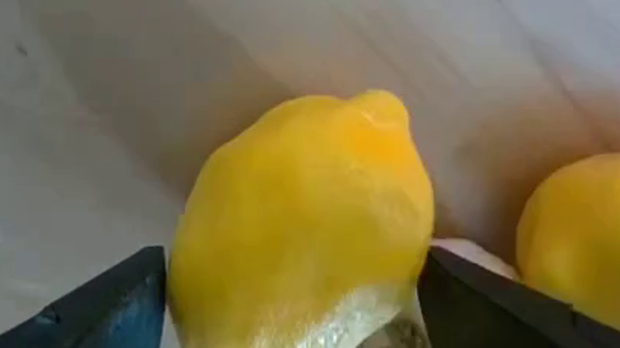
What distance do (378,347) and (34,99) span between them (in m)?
0.105

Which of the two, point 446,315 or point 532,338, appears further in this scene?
point 446,315

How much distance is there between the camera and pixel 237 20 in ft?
0.348

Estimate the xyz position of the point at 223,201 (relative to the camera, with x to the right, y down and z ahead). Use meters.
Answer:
(-0.016, 0.005, 0.091)

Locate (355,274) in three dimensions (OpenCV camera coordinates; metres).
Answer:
(0.008, 0.019, 0.093)

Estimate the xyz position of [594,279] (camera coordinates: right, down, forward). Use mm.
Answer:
(62, 23, 115)

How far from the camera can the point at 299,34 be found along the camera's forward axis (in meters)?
0.110

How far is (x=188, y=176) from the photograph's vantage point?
12.1cm

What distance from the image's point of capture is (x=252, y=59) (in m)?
0.111

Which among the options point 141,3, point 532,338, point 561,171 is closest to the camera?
point 532,338

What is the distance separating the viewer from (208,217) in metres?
0.092

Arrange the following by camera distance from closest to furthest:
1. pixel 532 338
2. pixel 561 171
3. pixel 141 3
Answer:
pixel 532 338, pixel 141 3, pixel 561 171

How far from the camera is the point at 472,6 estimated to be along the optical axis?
11.3 centimetres

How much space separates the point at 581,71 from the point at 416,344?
77 millimetres

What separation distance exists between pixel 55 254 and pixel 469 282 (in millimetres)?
102

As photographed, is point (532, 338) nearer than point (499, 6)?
Yes

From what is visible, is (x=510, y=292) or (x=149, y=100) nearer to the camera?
(x=510, y=292)

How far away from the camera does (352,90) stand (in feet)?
0.386

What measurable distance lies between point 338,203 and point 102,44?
0.062 meters

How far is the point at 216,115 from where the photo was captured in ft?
0.378

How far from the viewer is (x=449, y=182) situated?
133mm

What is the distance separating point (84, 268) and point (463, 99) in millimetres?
107

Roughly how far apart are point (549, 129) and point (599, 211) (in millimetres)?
25
